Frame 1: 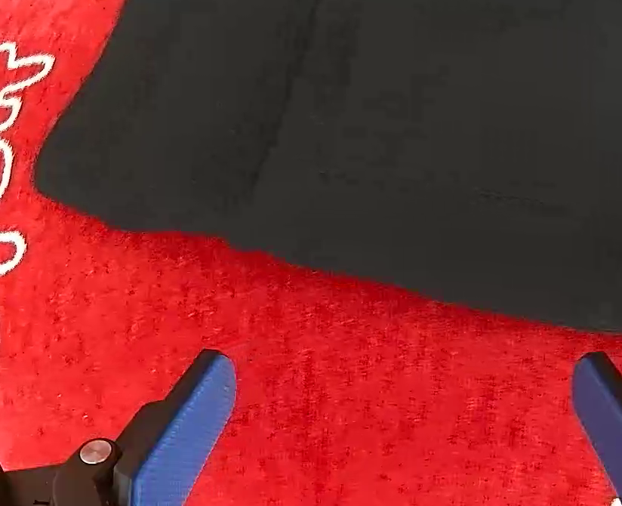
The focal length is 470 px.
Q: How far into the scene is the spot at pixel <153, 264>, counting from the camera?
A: 18.7 cm
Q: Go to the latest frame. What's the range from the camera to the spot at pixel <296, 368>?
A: 17.5 cm
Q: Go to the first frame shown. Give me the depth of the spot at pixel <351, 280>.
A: 17.3 cm
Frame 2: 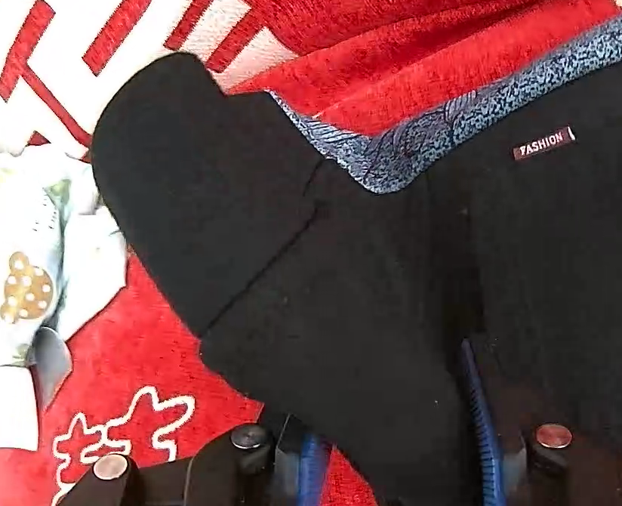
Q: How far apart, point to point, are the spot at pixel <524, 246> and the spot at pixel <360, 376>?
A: 7.2 cm
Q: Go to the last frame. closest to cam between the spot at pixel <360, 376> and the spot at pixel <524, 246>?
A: the spot at pixel <360, 376>
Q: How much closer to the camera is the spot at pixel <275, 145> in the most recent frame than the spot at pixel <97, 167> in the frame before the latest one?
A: 8.6 cm
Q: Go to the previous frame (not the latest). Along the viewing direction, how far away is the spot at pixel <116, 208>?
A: 16.8 cm
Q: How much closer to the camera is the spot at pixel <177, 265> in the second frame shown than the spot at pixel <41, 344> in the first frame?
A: 11.3 cm
